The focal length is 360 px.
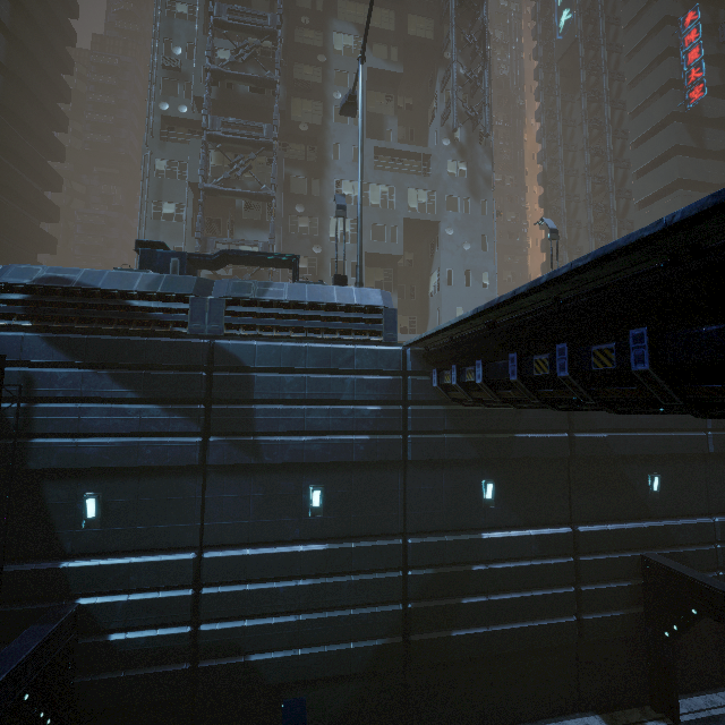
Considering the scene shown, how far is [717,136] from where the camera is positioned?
31281 mm

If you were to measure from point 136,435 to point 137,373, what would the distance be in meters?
1.75

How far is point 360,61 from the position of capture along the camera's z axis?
51.9 ft

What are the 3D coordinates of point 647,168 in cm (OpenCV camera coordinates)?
(2608, -1779, 3319)

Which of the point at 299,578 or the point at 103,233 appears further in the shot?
the point at 103,233

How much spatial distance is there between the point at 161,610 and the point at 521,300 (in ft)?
38.7

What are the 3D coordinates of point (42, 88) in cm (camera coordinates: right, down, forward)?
(-2748, -2349, 3112)

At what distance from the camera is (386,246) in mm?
27234

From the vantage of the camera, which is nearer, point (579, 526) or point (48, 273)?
point (48, 273)

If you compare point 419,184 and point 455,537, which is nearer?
point 455,537

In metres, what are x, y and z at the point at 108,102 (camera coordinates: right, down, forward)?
(-36.37, -37.18, 51.84)

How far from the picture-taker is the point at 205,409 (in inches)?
415

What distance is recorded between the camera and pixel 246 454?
10.5 m

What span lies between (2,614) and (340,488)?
8883 mm

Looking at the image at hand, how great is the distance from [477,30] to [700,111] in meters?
20.4

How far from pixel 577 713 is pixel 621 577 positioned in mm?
4592

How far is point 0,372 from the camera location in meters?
9.16

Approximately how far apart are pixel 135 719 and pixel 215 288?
12069 millimetres

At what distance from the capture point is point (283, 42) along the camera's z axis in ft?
83.9

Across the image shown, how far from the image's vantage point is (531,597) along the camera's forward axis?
38.7 feet

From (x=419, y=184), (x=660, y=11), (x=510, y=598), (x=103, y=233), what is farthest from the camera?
(x=103, y=233)

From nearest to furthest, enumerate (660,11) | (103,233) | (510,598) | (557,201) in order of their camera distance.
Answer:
(510,598) → (660,11) → (557,201) → (103,233)

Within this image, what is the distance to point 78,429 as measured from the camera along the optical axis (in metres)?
9.74
